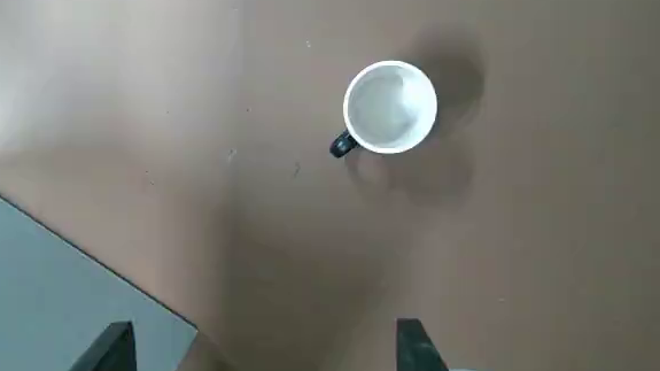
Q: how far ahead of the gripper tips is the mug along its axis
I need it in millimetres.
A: 394 mm
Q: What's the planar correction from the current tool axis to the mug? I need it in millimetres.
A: right by 124 mm, up by 89 mm
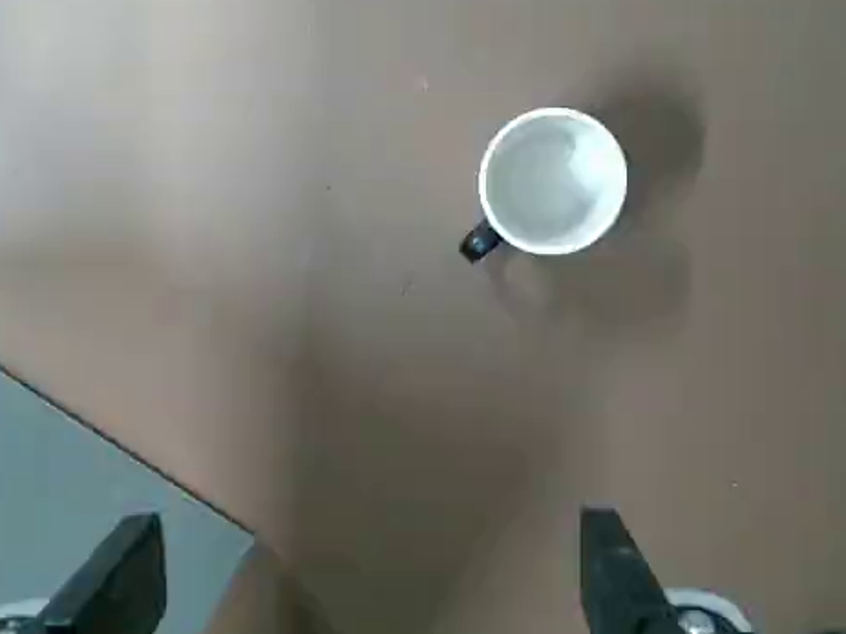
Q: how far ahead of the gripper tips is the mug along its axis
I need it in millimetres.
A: 395 mm
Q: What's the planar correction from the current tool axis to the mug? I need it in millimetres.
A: right by 111 mm, up by 89 mm
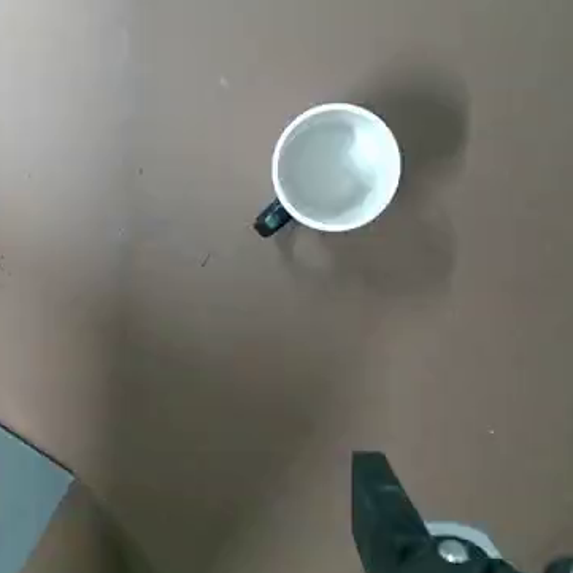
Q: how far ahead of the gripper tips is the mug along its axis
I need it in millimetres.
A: 396 mm
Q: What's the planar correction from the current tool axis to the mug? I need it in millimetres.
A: right by 118 mm, up by 85 mm
